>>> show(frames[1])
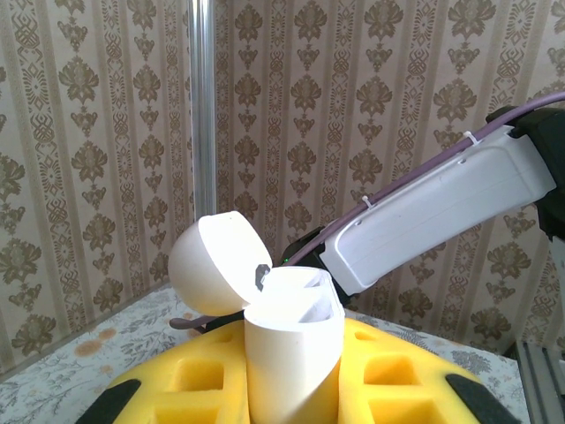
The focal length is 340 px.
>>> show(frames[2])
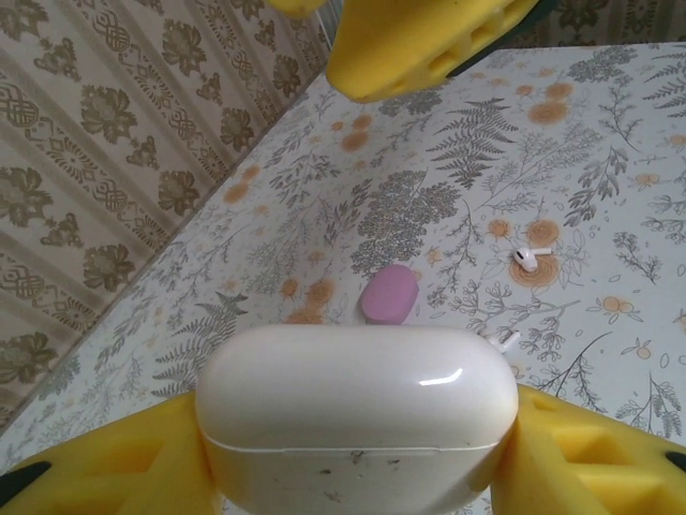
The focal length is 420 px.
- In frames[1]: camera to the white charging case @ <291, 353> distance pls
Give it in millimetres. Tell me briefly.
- About 64 mm.
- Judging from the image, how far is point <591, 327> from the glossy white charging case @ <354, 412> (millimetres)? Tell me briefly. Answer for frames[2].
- roughly 312 mm
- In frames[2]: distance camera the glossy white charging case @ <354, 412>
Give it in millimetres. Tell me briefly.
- Depth: 66 mm.
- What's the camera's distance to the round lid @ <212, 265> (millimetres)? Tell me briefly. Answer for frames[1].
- It's about 63 mm away.
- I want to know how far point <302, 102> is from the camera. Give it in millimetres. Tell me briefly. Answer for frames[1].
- I'd say 720 mm.
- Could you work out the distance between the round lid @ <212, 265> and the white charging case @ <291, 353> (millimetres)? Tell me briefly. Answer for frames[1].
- Looks like 22 mm.
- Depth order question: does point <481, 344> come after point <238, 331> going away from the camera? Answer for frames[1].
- Yes
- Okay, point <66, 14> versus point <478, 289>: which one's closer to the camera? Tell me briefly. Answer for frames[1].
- point <66, 14>
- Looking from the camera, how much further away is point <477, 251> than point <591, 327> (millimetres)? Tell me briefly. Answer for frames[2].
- By about 78 mm.
